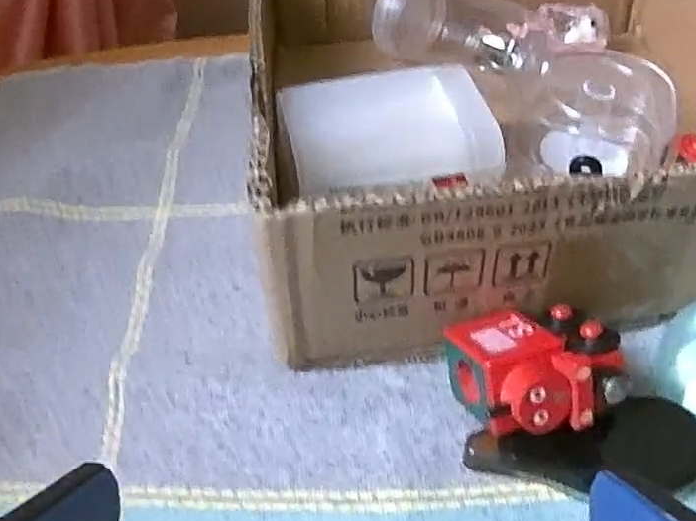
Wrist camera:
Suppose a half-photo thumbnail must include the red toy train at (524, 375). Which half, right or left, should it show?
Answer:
Right.
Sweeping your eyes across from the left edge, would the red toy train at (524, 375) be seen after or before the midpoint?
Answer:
After.
